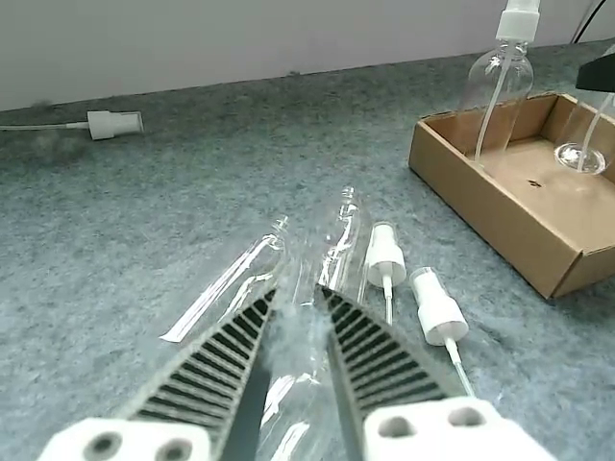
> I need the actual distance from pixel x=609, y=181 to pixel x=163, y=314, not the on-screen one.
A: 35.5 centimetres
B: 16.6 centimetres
A: 35.5 centimetres
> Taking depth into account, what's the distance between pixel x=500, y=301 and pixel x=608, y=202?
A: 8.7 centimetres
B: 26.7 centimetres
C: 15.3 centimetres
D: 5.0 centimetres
C: 15.3 centimetres
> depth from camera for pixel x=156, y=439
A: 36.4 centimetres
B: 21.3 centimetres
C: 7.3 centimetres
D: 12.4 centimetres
C: 7.3 centimetres
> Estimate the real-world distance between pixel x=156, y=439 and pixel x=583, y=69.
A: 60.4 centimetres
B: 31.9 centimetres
B: 31.9 centimetres
